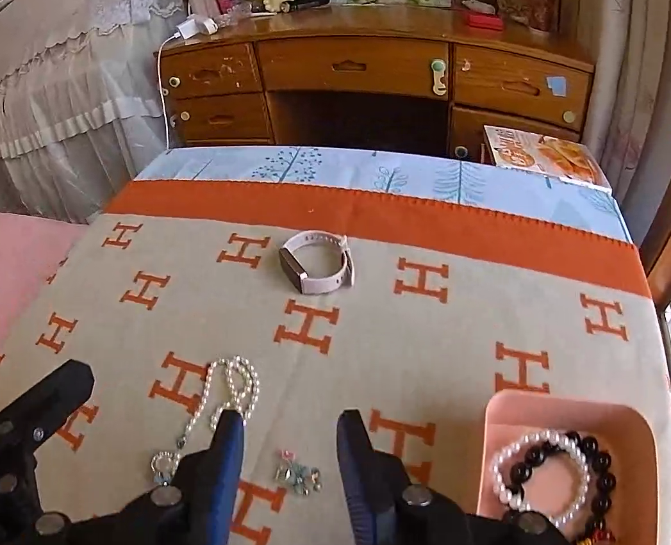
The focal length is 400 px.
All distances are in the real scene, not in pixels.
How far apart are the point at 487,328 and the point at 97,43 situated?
1348mm

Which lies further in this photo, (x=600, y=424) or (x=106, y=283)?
(x=106, y=283)

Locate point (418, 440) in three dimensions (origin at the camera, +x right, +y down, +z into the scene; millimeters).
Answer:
(58, 109, 239)

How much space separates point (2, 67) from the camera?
109.1 centimetres

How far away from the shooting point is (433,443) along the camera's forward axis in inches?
9.29

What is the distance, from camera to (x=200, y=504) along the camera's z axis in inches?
2.82

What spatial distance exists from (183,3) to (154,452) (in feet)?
4.636

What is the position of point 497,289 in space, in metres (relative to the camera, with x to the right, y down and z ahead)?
(0.141, 0.012, 0.321)

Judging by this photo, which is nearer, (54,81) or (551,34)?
(551,34)

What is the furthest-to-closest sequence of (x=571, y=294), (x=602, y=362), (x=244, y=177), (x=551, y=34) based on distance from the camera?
1. (x=551, y=34)
2. (x=244, y=177)
3. (x=571, y=294)
4. (x=602, y=362)

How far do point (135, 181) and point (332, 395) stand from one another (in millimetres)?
442

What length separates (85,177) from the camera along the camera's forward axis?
129.9 cm

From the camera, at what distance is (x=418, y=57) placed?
813mm

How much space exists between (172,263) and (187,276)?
1.19 inches

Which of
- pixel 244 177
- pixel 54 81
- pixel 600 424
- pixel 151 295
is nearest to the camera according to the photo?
pixel 600 424

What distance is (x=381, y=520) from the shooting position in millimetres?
70

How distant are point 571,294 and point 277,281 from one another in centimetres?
27.0

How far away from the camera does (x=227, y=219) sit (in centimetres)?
41.9

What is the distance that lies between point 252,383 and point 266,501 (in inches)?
3.58

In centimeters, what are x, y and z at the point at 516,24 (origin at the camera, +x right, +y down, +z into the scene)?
(54.3, -73.0, 88.4)

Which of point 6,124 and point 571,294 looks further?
point 6,124

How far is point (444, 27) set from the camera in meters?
0.815

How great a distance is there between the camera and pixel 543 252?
348mm
